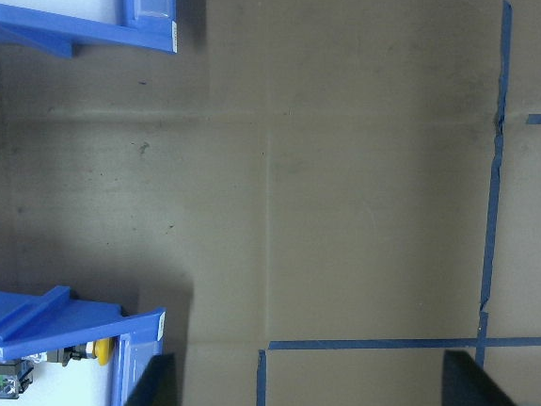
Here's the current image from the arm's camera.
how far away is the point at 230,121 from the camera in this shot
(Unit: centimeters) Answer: roughly 43 cm
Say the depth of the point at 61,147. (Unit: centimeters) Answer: roughly 43 cm
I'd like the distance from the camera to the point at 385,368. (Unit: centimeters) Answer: roughly 47 cm
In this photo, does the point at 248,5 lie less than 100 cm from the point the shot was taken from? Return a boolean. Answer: true
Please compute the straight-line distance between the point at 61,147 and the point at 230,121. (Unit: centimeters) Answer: roughly 17 cm
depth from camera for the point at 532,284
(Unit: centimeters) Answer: roughly 46 cm
